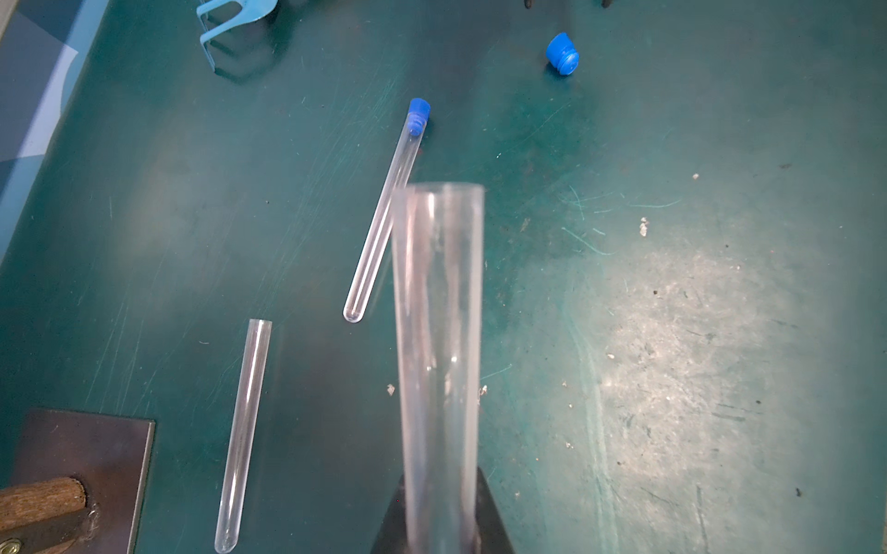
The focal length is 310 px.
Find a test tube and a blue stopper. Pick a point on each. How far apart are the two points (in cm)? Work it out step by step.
Test tube: pixel (417, 116), depth ~ 22.4 cm
Blue stopper: pixel (561, 54), depth ~ 21.0 cm
Gap across the image ~ 10.4 cm
Depth gap = 22.4 - 21.0 = 1.4 cm
Distance = sqrt(gap across the image**2 + depth gap**2) = sqrt(10.4**2 + 1.4**2) = 10.5 cm
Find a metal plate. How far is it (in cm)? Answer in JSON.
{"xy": [97, 448], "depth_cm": 24.4}
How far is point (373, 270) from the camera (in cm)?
22.3
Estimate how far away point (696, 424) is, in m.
0.169
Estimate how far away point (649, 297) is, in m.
0.184
